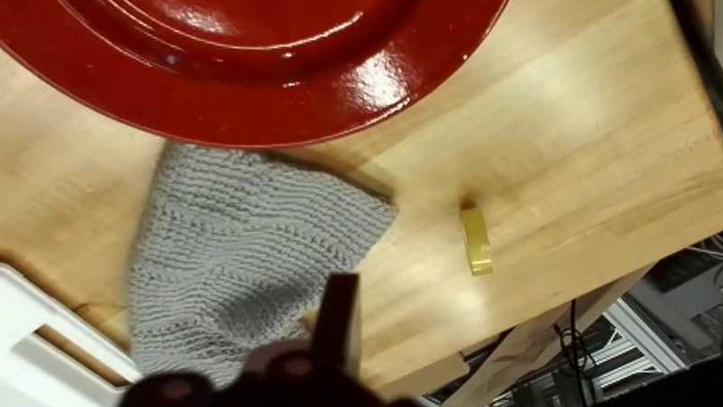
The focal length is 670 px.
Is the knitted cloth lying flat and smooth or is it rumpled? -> The knitted cloth is rumpled.
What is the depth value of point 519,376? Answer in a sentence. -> Point 519,376 is at a depth of 2106 mm.
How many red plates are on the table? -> There is one red plate.
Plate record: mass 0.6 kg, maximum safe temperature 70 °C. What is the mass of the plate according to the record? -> 0.6 kg
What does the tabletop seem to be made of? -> The tabletop seems to be made of wood.
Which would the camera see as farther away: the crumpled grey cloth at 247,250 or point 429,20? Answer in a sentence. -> For the crumpled grey cloth at 247,250 versus point 429,20, the deeper object is the crumpled grey cloth at 247,250.
